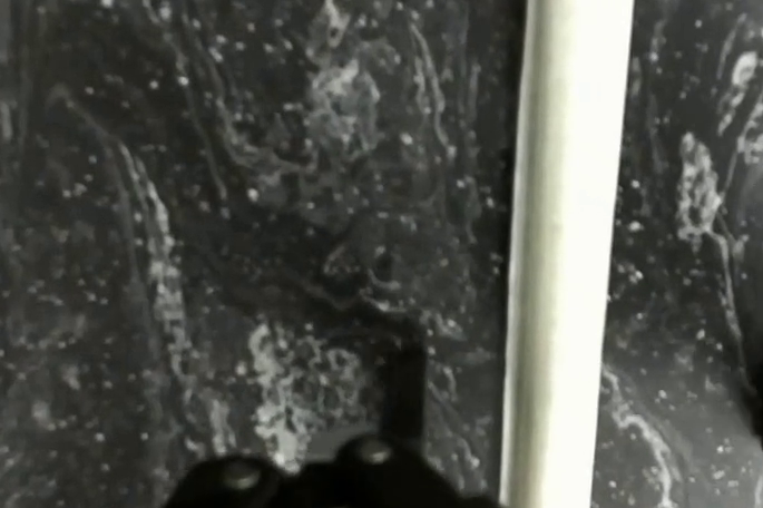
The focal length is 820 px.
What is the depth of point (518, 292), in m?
0.15
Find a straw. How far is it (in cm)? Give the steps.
Position in the image: (568, 213)
Opposite edges: (511, 227), (612, 236)
Span in the image = √((612 - 511)² + (236 - 227)²) = 101 px
Actual span ≈ 1.8 cm
Depth = focal length × actual span / span in the image = 820 × 1.8 / 101 = 14.6 cm
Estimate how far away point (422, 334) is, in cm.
16.3
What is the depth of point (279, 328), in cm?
16.4
